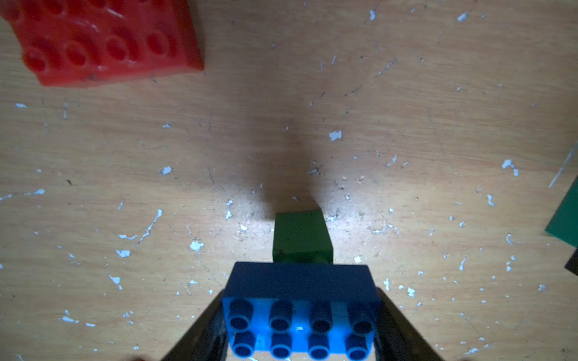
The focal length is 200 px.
Input: Tracing a straight line with your finger from the blue brick located at x=296, y=307 toward the long red studded plastic brick located at x=89, y=43, do you move left or right?
Output: left
Input: To keep the blue brick located at x=296, y=307 from colliding with the long red studded plastic brick located at x=89, y=43, which sideways direction in the image should it not be moved, left or right?
Output: left
